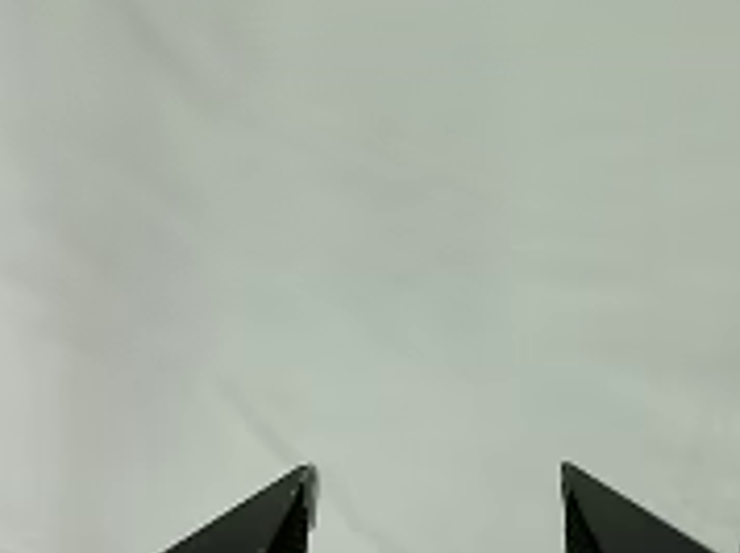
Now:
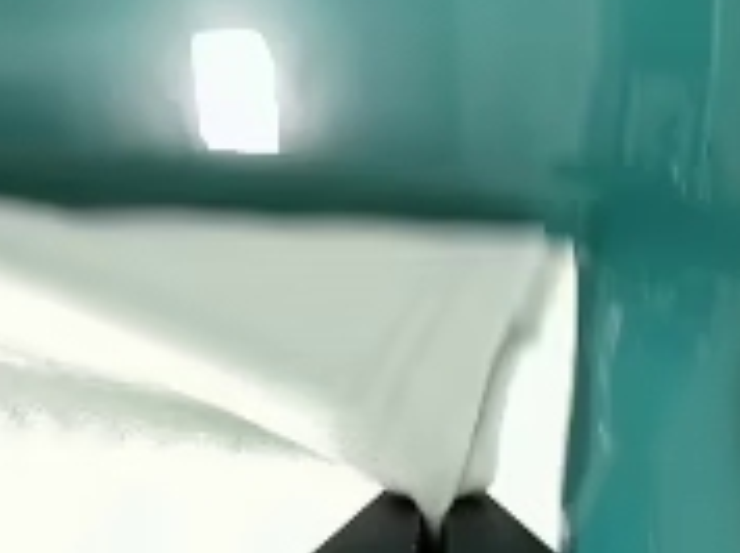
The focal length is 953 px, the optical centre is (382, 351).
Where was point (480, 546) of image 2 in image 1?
on the gripper
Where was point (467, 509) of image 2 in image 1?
on the gripper
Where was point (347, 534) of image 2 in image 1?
on the gripper
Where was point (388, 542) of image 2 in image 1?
on the gripper
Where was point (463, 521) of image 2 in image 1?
on the gripper
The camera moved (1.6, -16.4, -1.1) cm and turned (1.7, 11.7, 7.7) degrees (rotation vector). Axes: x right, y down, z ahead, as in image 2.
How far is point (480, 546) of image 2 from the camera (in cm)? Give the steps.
In image 1: it moves with the camera, so can't triangulate
Estimated depth ≈ 13.0 cm
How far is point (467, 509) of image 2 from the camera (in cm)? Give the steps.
In image 1: it moves with the camera, so can't triangulate
Estimated depth ≈ 14.4 cm
